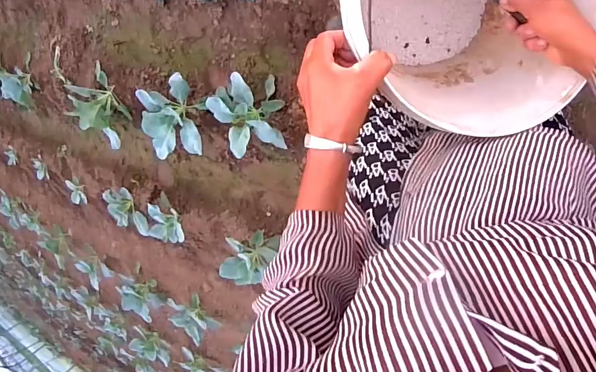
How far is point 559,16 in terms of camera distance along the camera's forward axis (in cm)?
33.4

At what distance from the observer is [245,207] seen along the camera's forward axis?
1698 millimetres

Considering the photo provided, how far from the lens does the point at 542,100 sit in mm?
411

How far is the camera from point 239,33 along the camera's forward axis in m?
1.343

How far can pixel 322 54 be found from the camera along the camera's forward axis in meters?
0.372

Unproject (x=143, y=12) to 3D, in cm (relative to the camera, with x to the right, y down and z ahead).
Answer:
(-65.0, -64.4, 145.4)

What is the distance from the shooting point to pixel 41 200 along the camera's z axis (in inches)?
100.26

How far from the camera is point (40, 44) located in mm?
1731

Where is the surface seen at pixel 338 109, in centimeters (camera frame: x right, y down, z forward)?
(3.6, -6.8, 35.8)

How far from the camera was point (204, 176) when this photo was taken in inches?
70.00

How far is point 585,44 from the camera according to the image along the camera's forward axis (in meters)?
0.319

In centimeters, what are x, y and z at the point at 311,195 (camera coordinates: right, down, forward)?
(1.3, 0.8, 38.0)
